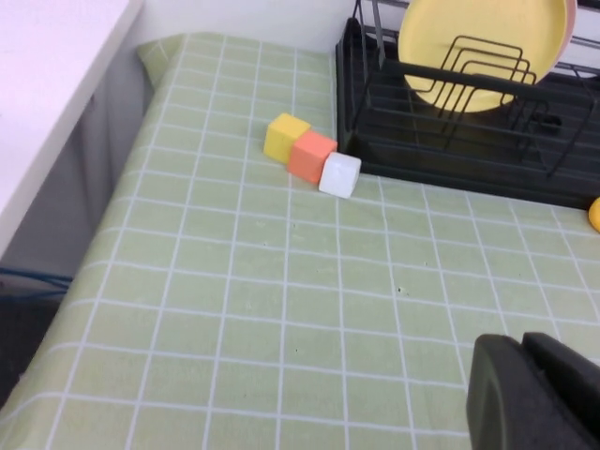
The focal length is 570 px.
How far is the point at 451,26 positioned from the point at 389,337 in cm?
40.4

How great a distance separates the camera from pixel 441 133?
63.5 cm

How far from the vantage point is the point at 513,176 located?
1.986ft

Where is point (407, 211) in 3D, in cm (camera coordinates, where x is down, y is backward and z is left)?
(-2.6, -57.1, -11.1)

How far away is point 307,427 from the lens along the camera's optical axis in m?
0.389

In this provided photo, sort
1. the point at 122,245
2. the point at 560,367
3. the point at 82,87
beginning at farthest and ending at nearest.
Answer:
the point at 82,87, the point at 122,245, the point at 560,367

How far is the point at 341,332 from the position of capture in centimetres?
45.1

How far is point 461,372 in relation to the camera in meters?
0.446

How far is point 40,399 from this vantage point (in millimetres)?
370

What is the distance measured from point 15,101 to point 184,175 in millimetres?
171

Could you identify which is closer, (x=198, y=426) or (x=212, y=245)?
(x=198, y=426)

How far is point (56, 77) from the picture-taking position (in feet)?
1.896

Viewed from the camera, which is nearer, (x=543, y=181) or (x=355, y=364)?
(x=355, y=364)

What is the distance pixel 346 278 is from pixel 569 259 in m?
0.238

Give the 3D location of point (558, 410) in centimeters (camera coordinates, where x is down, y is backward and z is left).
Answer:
(2.5, -8.2, -3.7)

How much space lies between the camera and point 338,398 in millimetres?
409

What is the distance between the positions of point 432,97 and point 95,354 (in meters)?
0.487

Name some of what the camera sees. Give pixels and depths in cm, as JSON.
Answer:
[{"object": "plate", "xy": [478, 47], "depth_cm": 67.7}, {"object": "rack", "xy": [450, 142], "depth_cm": 62.3}]
